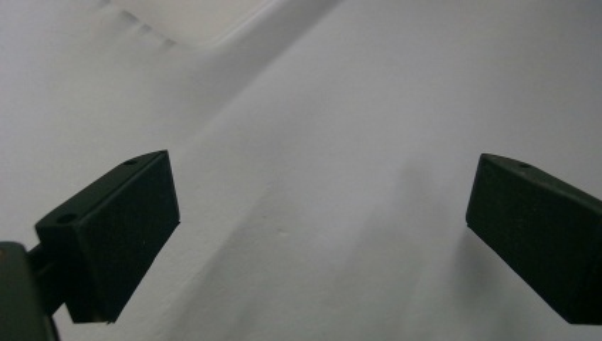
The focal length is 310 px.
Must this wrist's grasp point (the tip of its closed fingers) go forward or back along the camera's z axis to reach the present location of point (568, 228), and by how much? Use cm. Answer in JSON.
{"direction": "back", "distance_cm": 4.9}

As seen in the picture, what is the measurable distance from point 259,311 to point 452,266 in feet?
0.233

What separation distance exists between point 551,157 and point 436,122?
0.047 meters

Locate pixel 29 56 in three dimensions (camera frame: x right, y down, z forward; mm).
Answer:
(-169, -71, 190)

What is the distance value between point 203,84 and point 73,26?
0.116m

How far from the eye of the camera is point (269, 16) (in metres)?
0.187

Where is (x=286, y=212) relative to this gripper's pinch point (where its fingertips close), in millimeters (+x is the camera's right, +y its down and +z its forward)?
(-16, 15, 14)

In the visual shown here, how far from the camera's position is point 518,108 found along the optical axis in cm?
14.0

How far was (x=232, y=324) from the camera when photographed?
0.107m

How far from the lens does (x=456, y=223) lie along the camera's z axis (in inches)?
4.61

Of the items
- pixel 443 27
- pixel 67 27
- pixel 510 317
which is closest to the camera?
pixel 510 317

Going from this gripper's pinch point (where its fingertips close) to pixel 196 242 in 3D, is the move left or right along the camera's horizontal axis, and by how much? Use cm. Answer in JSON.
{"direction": "left", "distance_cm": 5.2}

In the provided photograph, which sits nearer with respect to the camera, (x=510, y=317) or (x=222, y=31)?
(x=510, y=317)

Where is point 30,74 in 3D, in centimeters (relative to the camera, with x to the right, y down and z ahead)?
(-16.1, -5.7, 18.2)

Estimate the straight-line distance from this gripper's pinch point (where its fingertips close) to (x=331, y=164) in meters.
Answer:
0.024

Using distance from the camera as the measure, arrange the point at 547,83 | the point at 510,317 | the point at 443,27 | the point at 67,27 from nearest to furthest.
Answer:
the point at 510,317 → the point at 547,83 → the point at 443,27 → the point at 67,27

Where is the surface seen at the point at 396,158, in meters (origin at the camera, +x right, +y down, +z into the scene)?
(0.041, -0.005, 0.133)

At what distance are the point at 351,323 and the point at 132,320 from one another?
3.09 inches

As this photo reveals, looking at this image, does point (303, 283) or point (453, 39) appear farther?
point (453, 39)

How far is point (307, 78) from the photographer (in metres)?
0.160

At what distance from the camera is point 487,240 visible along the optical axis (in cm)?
8.5

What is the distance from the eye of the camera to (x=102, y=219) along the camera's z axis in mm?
63

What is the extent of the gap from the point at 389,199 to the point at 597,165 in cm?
8.5

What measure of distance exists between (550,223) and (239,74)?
147mm

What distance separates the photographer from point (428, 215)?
0.120m

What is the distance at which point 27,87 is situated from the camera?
177 mm
